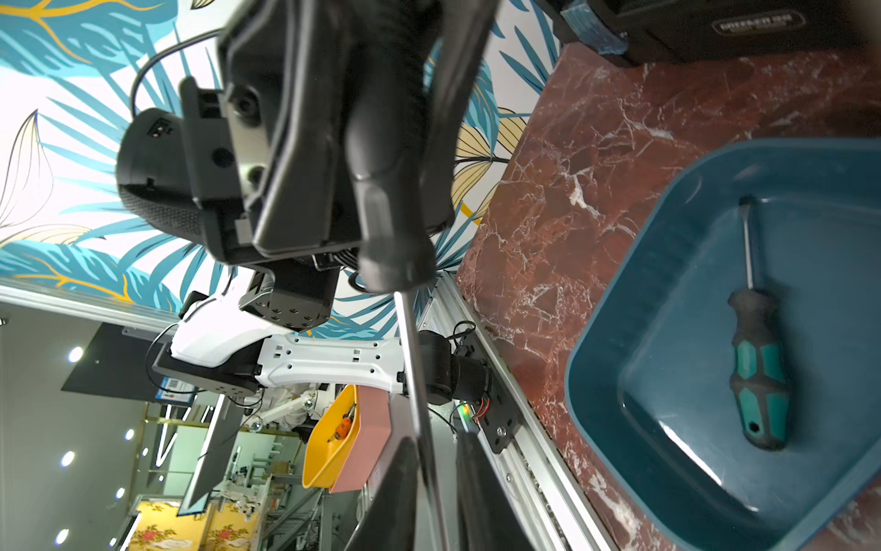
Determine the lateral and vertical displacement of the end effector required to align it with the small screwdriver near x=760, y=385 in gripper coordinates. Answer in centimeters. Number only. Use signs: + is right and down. (21.6, 6.7)
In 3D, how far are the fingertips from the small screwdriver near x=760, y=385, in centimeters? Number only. 24.4
